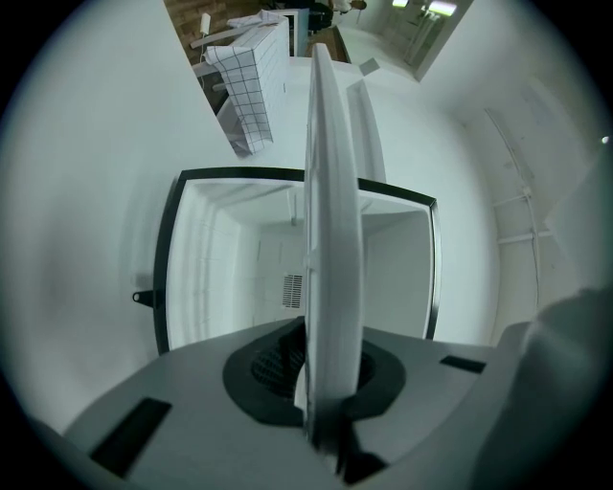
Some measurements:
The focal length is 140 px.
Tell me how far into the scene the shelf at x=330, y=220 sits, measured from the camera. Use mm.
Its depth is about 53 mm.

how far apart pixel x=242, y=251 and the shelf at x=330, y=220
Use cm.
It's about 38.7 cm.

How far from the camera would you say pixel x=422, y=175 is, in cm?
Pixel x=422, y=175 sits about 86.8 cm away.

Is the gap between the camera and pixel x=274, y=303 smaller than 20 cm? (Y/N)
N.

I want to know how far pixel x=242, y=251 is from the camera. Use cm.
39.0 cm.

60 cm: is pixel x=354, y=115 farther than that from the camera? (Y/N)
Y.

